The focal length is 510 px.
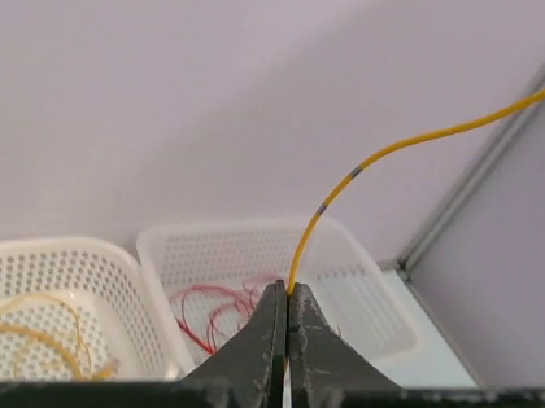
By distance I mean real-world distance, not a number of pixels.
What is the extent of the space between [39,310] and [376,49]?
511 mm

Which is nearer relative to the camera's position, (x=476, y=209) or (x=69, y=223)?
(x=69, y=223)

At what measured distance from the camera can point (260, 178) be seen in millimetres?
682

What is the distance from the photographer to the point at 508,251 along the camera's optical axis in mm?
840

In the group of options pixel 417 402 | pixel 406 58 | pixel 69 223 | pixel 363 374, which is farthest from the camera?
pixel 406 58

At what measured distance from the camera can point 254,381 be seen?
78 mm

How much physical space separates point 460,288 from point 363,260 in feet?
0.878

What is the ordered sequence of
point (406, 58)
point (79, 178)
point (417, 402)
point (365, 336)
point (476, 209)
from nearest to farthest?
point (417, 402), point (79, 178), point (406, 58), point (365, 336), point (476, 209)

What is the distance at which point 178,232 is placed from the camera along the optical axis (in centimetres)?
66.6

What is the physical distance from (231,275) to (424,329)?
14.12 inches

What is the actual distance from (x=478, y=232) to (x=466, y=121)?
8.53 inches

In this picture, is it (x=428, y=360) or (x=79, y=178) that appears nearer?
(x=79, y=178)

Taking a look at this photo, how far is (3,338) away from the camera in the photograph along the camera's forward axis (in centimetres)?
56.7

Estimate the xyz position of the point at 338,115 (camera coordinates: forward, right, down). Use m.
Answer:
(0.663, 0.086, -0.114)

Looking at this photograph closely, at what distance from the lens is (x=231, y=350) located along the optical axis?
0.094 metres

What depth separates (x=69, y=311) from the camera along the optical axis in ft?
2.042

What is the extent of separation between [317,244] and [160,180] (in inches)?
12.10

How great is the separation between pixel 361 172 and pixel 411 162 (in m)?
0.098

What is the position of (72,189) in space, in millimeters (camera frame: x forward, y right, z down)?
(569, -221, -15)

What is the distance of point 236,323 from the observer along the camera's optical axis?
0.705 meters

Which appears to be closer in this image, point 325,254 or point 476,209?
point 325,254

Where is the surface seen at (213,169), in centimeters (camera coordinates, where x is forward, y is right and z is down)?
(63.5, -7.2, -4.3)

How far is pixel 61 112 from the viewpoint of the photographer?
50.1cm
